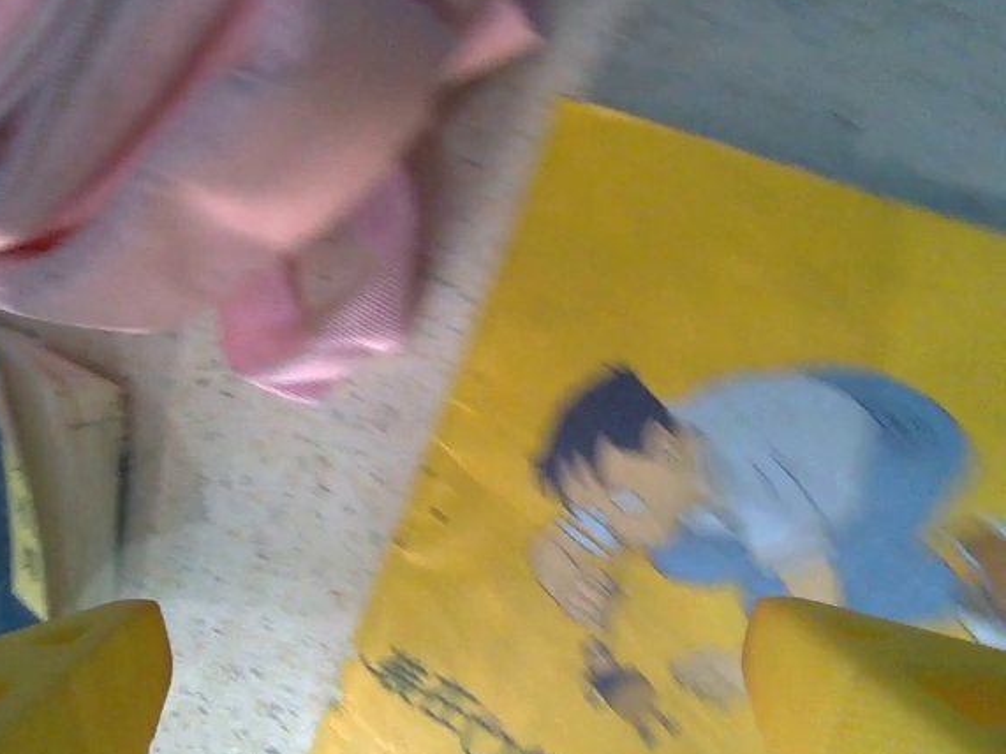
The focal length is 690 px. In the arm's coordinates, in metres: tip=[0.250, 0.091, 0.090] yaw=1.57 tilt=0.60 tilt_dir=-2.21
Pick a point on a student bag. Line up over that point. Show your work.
Student bag: at (145, 145)
Where the gripper would land: (603, 501)
Error right in the picture ≈ -0.075 m
Error up in the picture ≈ 0.076 m
Picture right, in the arm's axes = (cos(yaw), sin(yaw)) = (cos(1.57), sin(1.57)) = (0.001, 1.000)
Picture up, in the arm's axes = (-sin(yaw), cos(yaw)) = (-1.000, 0.001)
Move = error right × picture right + error up × picture up = -0.075 × (0.001, 1.000) + 0.076 × (-1.000, 0.001) = (-0.076, -0.075) m
Target = tip + move = (0.250, 0.091) + (-0.076, -0.075) = (0.174, 0.016) m
Distance to move = √((-0.076)² + (-0.075)²) = 0.107 m
Lined up before moving (within 0.02 m)? 0.107 ≥ 0.02, so no
